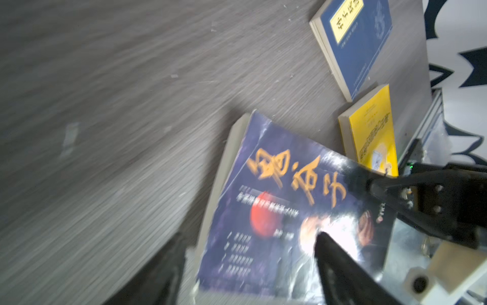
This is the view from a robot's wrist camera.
Query: If both were identical tools, which would look larger to this wrist camera, the yellow cartoon book at 366,122 or the outermost navy book at 290,192?
Result: The outermost navy book
Query: Applying a synthetic depth-of-field filter focused right near the lens, which would lose more detail, the outermost navy book at 290,192 or the yellow cartoon book at 366,122?
Result: The yellow cartoon book
Query: Putting the yellow cartoon book at 366,122 and the outermost navy book at 290,192 in a lunchbox without changing their sideways order in the image, on which side does the outermost navy book at 290,192 end up: right or left?
Result: Left
Query: Printed on a clear overhead transparency and flipped over, which side of the outermost navy book at 290,192 would the yellow cartoon book at 366,122 show up on, left or right?
Result: Left
